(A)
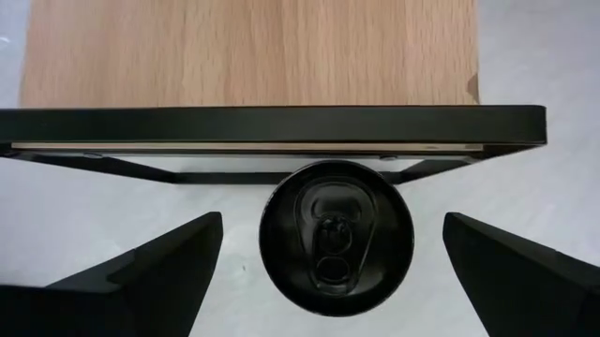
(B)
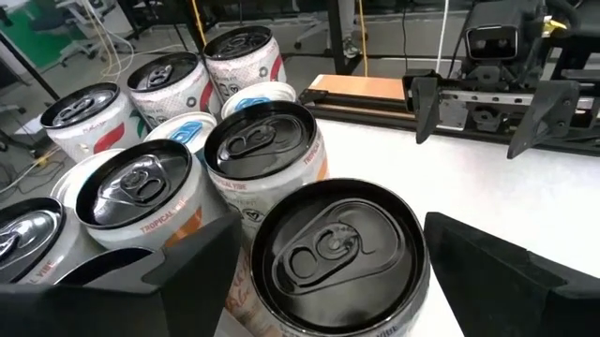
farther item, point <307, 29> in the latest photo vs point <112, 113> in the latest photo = point <307, 29> in the latest photo
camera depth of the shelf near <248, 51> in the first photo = 13 cm
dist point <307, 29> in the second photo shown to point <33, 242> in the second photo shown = 323 cm
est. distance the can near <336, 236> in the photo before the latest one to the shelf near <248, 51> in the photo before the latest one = 9 cm
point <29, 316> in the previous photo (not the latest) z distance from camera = 4 cm
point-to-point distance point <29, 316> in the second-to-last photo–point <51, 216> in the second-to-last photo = 33 cm
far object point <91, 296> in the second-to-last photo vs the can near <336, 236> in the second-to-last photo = the can near <336, 236> in the second-to-last photo
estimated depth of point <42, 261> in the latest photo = 12 cm
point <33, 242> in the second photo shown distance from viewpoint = 12 cm
